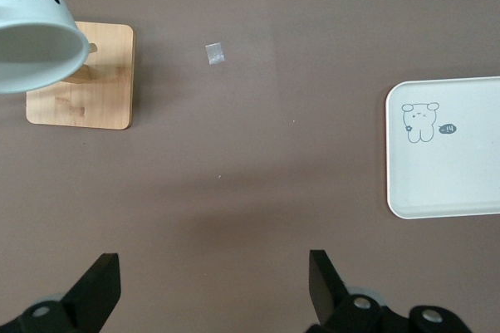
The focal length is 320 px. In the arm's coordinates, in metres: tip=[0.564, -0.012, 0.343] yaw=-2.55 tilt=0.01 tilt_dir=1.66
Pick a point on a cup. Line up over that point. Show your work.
Cup: pixel (33, 62)
Spot straight below the gripper: (232, 154)
Gap right in the picture ≈ -0.159 m
Gap up in the picture ≈ 0.118 m
Picture right, in the arm's axes = (cos(yaw), sin(yaw)) = (cos(-2.55), sin(-2.55)) = (-0.830, -0.558)
Picture up, in the arm's axes = (-sin(yaw), cos(yaw)) = (0.558, -0.830)
Move = gap right × picture right + gap up × picture up = -0.159 × (-0.830, -0.558) + 0.118 × (0.558, -0.830) = (0.198, -0.009) m
Goal = tip + move = (0.564, -0.012) + (0.198, -0.009) = (0.762, -0.021) m
Length of the move = √(0.198² + (-0.009)²) = 0.198 m
Lined up to begin with (within 0.02 m)? 0.198 ≥ 0.02, so no
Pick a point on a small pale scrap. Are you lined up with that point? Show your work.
Small pale scrap: pixel (214, 52)
Spot straight below the gripper: (232, 154)
Gap right in the picture ≈ -0.023 m
Gap up in the picture ≈ 0.161 m
Picture right, in the arm's axes = (cos(yaw), sin(yaw)) = (cos(-2.55), sin(-2.55)) = (-0.830, -0.558)
Picture up, in the arm's axes = (-sin(yaw), cos(yaw)) = (0.558, -0.830)
Move = gap right × picture right + gap up × picture up = -0.023 × (-0.830, -0.558) + 0.161 × (0.558, -0.830) = (0.109, -0.121) m
Goal = tip + move = (0.564, -0.012) + (0.109, -0.121) = (0.673, -0.133) m
Length of the move = √(0.109² + (-0.121)²) = 0.163 m
Lined up (within 0.02 m)? 0.163 ≥ 0.02, so no
